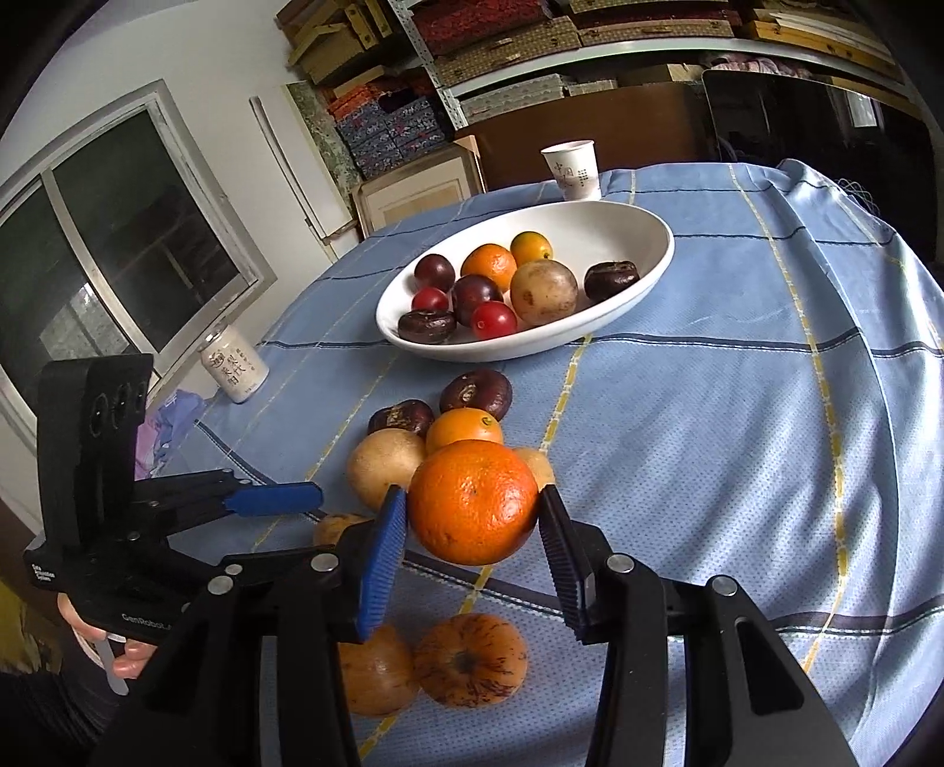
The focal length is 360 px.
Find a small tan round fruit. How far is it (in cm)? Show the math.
Pixel: (388, 456)
Endpoints: (356, 493), (415, 434)
Size in the image = √((415 - 356)² + (493 - 434)²) = 83 px
Actual size ≈ 4.3 cm
Depth = focal length · actual size / size in the image = 360 · 4.3 / 83 = 18.7 cm
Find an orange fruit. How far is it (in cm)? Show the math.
Pixel: (473, 494)
Endpoints: (407, 502), (536, 502)
Size in the image = 536 - 407 = 129 px
Actual size ≈ 4.2 cm
Depth = focal length · actual size / size in the image = 360 · 4.2 / 129 = 11.7 cm
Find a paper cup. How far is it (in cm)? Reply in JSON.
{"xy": [572, 161], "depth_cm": 37.7}
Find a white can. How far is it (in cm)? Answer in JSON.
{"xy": [228, 355], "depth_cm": 35.2}
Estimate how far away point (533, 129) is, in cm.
100.4
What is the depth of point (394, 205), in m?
1.375
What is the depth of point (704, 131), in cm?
73.1
